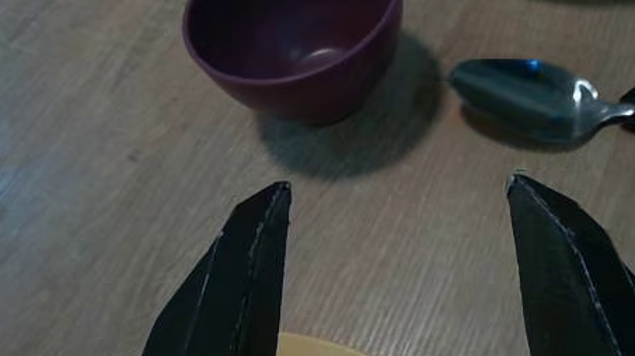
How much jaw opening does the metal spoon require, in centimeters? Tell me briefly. For the metal spoon, the width is 3.8 centimeters.
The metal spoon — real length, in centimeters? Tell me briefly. Physically, the metal spoon is about 7.0 centimeters in length.
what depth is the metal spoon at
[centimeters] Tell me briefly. The metal spoon has a depth from the camera of 26.2 centimeters.
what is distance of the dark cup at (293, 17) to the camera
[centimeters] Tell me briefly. Along the camera's viewing axis, the dark cup at (293, 17) is 30.8 centimeters out.
